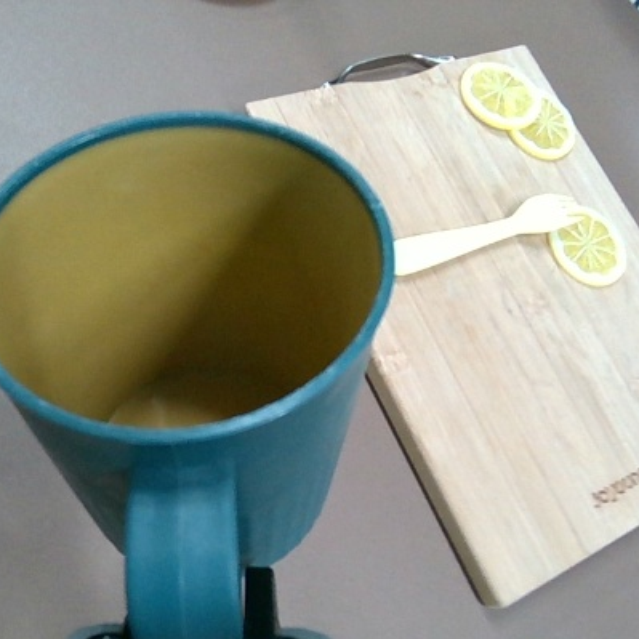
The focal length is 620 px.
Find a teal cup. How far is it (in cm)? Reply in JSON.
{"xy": [173, 284], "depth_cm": 17.3}
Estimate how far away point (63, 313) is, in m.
0.15
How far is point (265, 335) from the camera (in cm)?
18.2
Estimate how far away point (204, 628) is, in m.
0.10
